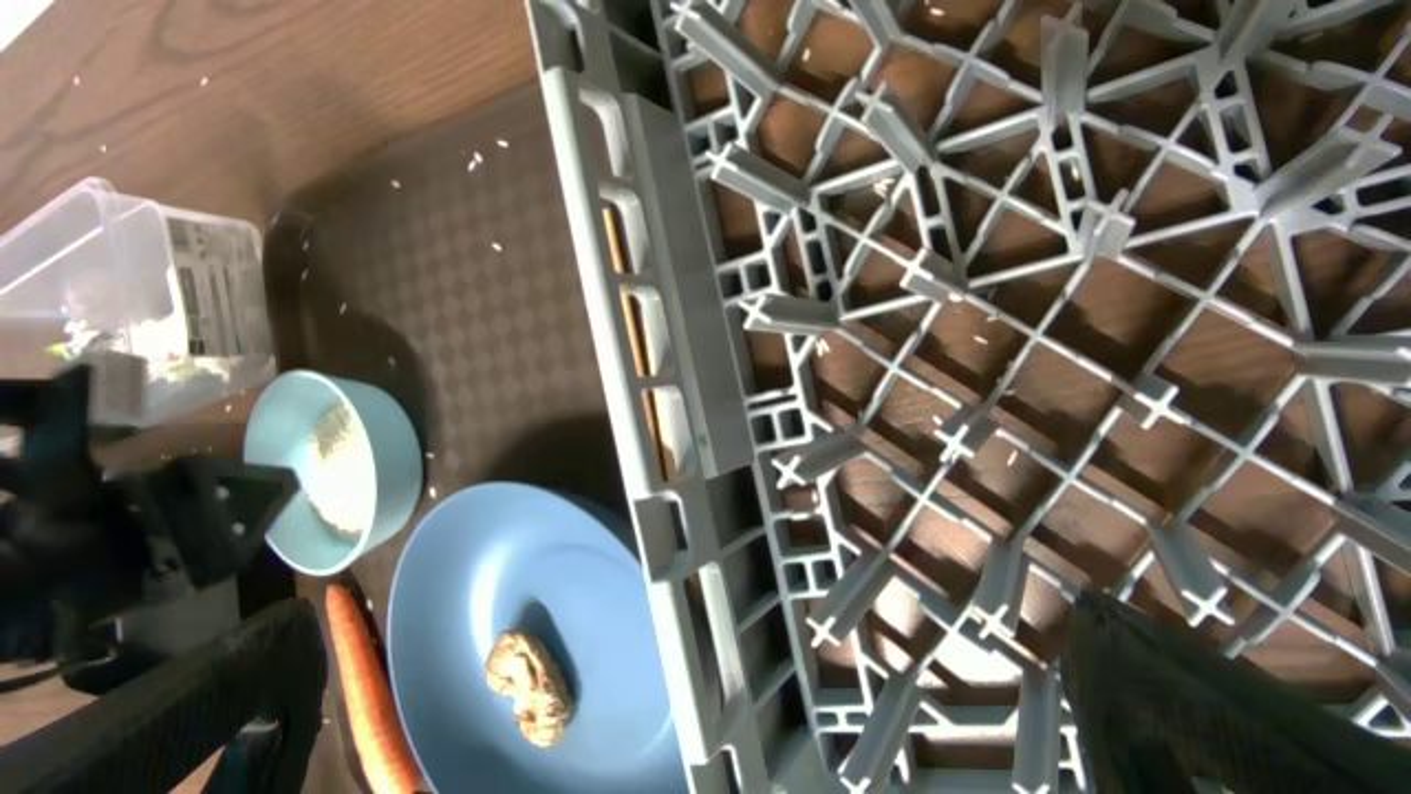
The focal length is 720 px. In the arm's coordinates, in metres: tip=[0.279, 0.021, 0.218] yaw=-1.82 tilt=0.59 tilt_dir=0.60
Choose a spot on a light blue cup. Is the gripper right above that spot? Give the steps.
Light blue cup: pixel (300, 395)
Spot straight below the gripper: (940, 458)
Offset right in the picture ≈ -0.373 m
Offset up in the picture ≈ 0.013 m
Picture right, in the arm's axes = (cos(yaw), sin(yaw)) = (cos(-1.82), sin(-1.82)) = (-0.247, -0.969)
Picture up, in the arm's axes = (-sin(yaw), cos(yaw)) = (0.969, -0.247)
Move = offset right × picture right + offset up × picture up = -0.373 × (-0.247, -0.969) + 0.013 × (0.969, -0.247) = (0.105, 0.358) m
Goal = tip + move = (0.279, 0.021) + (0.105, 0.358) = (0.384, 0.379) m
Length of the move = √(0.105² + 0.358²) = 0.373 m
Lined up (within 0.02 m)? 0.373 ≥ 0.02, so no
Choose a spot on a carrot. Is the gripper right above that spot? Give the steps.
Carrot: pixel (380, 739)
Spot straight below the gripper: (940, 458)
Offset right in the picture ≈ -0.324 m
Offset up in the picture ≈ -0.198 m
Picture right, in the arm's axes = (cos(yaw), sin(yaw)) = (cos(-1.82), sin(-1.82)) = (-0.247, -0.969)
Picture up, in the arm's axes = (-sin(yaw), cos(yaw)) = (0.969, -0.247)
Move = offset right × picture right + offset up × picture up = -0.324 × (-0.247, -0.969) + (-0.198) × (0.969, -0.247) = (-0.112, 0.363) m
Goal = tip + move = (0.279, 0.021) + (-0.112, 0.363) = (0.167, 0.384) m
Length of the move = √((-0.112)² + 0.363²) = 0.380 m
Lined up (within 0.02 m)? 0.380 ≥ 0.02, so no
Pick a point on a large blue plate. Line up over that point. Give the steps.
Large blue plate: pixel (516, 563)
Spot straight below the gripper: (940, 458)
Offset right in the picture ≈ -0.221 m
Offset up in the picture ≈ -0.075 m
Picture right, in the arm's axes = (cos(yaw), sin(yaw)) = (cos(-1.82), sin(-1.82)) = (-0.247, -0.969)
Picture up, in the arm's axes = (-sin(yaw), cos(yaw)) = (0.969, -0.247)
Move = offset right × picture right + offset up × picture up = -0.221 × (-0.247, -0.969) + (-0.075) × (0.969, -0.247) = (-0.018, 0.233) m
Goal = tip + move = (0.279, 0.021) + (-0.018, 0.233) = (0.261, 0.254) m
Length of the move = √((-0.018)² + 0.233²) = 0.234 m
Lined up before moving (within 0.02 m)? 0.234 ≥ 0.02, so no
